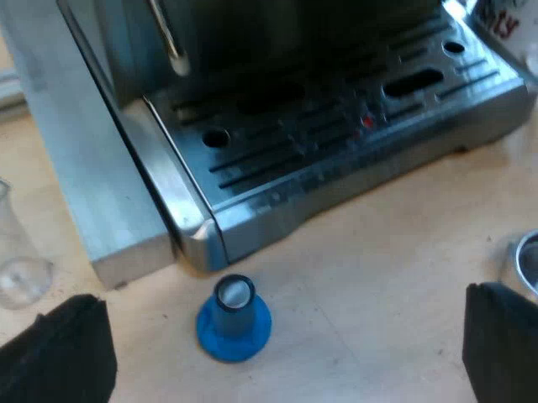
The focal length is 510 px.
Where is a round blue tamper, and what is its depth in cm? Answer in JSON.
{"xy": [234, 318], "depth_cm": 29.2}
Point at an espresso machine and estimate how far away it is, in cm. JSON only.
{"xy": [261, 112], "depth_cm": 37.3}
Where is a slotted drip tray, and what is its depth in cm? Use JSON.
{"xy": [365, 108], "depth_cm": 38.4}
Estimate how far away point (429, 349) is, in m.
0.352
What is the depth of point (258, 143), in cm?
35.8
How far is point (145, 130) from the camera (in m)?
0.360
